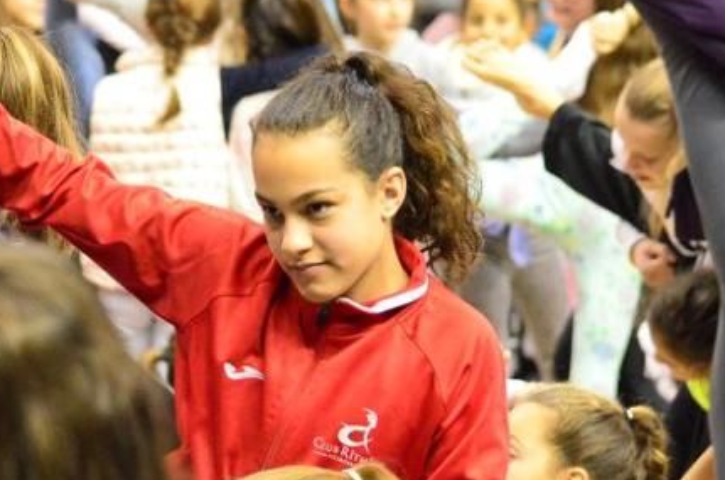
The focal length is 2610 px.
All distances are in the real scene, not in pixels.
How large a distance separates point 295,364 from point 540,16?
20.4 ft

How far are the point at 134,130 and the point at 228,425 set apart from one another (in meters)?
3.51

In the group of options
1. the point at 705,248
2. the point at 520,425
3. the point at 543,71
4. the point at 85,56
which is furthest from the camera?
the point at 85,56

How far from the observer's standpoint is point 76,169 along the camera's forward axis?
3.17 meters

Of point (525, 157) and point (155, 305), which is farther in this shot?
point (525, 157)

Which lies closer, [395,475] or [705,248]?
[395,475]

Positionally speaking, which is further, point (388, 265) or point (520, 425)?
point (520, 425)

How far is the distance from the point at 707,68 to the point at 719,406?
605 mm

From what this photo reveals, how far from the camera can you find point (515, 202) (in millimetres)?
6337

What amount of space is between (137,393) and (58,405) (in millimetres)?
65

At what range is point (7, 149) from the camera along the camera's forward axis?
10.1ft

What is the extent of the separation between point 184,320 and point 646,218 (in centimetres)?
224

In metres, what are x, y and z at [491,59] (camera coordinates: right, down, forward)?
(0.23, -0.33, 4.76)

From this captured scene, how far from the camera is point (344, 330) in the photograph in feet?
10.7

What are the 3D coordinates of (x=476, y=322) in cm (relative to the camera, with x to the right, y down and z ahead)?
(14, 10, 331)

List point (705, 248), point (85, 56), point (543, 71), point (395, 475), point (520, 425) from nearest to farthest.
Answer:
1. point (395, 475)
2. point (520, 425)
3. point (705, 248)
4. point (543, 71)
5. point (85, 56)

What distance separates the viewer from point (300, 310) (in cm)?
328

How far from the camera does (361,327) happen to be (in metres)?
3.25

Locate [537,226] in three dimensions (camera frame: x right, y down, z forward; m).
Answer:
(0.43, -0.03, 6.41)

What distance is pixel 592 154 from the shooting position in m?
5.22

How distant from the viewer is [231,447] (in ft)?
10.7

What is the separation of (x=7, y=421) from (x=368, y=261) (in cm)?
156

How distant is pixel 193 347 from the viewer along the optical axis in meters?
3.29
